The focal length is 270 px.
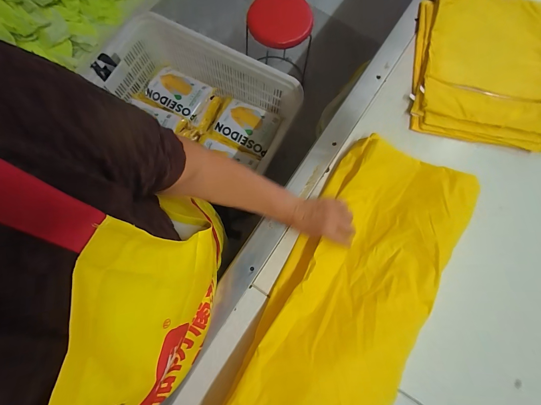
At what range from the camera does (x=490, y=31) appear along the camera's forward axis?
596 millimetres

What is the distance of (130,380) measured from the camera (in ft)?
0.67

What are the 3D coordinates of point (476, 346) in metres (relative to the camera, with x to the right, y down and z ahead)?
(0.383, 0.268, 0.513)

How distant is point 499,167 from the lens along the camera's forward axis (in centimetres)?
55.0

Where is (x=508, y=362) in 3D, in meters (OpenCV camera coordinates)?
(0.423, 0.284, 0.494)

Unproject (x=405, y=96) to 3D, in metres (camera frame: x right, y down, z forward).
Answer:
(0.294, -0.232, 0.584)

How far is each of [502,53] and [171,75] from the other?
1.22 meters

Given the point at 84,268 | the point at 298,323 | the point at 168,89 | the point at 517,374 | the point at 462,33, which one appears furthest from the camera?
the point at 168,89

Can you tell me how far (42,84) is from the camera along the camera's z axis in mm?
154

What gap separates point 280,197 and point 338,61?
5.374 feet

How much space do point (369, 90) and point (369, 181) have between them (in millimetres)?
221

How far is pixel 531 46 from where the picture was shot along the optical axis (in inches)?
23.37

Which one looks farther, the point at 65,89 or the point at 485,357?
the point at 485,357

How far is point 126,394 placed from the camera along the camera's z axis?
0.655 ft

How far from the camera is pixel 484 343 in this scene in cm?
51.2

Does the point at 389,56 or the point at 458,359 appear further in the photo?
the point at 389,56

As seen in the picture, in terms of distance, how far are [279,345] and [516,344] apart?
1.429 feet

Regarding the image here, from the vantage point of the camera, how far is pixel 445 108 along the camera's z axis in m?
0.55

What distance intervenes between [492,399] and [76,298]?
25.18 inches

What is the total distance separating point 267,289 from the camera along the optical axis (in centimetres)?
49.0

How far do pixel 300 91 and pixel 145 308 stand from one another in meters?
1.02

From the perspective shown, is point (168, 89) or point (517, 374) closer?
point (517, 374)

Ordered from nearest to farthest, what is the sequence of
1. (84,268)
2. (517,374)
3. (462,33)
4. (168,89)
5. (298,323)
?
1. (84,268)
2. (298,323)
3. (517,374)
4. (462,33)
5. (168,89)
